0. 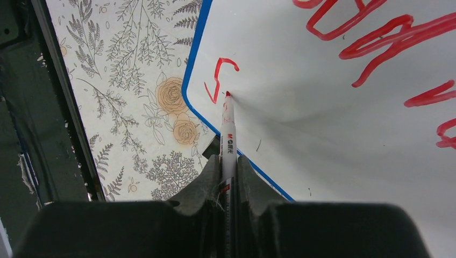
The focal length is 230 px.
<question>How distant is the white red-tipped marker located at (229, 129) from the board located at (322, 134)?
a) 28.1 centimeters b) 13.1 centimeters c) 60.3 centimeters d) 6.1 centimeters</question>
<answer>d)</answer>
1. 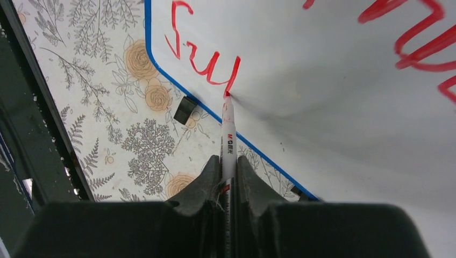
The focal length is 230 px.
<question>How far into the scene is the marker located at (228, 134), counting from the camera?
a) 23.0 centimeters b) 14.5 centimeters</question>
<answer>b)</answer>
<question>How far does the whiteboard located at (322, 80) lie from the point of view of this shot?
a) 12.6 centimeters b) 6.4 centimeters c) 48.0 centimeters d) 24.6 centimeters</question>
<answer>a)</answer>
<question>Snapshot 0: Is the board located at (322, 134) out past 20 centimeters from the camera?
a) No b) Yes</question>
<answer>a)</answer>
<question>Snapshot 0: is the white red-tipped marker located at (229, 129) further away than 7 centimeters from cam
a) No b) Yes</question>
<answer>b)</answer>
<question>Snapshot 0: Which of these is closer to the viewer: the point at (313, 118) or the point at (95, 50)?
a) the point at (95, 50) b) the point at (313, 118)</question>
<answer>b)</answer>
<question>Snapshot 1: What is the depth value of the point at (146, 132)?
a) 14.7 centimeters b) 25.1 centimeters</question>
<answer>b)</answer>
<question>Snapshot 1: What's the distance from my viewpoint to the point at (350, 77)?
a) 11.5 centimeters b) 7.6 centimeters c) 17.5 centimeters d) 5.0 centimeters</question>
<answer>a)</answer>
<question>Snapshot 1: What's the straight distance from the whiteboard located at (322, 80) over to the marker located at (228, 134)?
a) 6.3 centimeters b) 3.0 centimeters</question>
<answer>a)</answer>
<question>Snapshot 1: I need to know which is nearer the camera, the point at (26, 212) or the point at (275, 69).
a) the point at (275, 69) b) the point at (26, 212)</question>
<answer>a)</answer>
